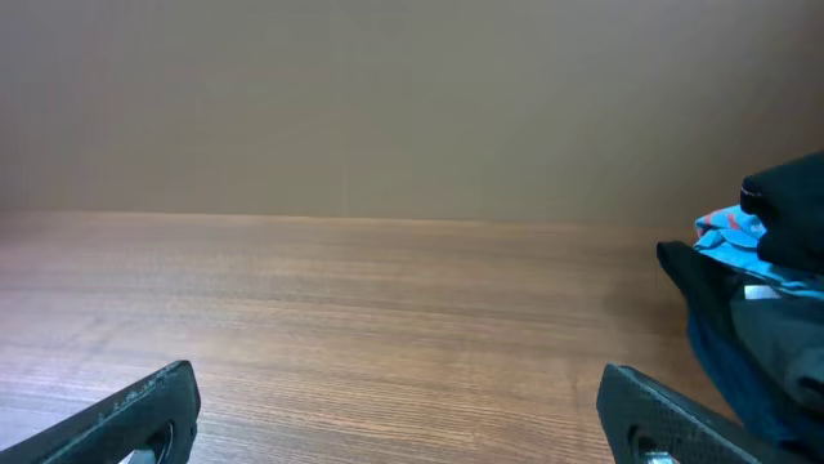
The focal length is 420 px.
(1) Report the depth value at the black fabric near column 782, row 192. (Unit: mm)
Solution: Roughly 307mm.
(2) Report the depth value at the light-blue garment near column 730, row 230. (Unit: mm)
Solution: Roughly 359mm.
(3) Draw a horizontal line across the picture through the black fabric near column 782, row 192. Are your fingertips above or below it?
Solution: In the picture, the fingertips are below the black fabric near column 782, row 192.
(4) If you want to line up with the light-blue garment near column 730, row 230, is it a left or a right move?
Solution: It's right for the light-blue garment near column 730, row 230.
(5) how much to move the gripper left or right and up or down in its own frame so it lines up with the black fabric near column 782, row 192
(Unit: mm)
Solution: It's 276mm to the right and 31mm down.
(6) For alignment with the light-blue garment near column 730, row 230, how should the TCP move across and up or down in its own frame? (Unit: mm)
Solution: You'd move 278mm to the right and 77mm down.
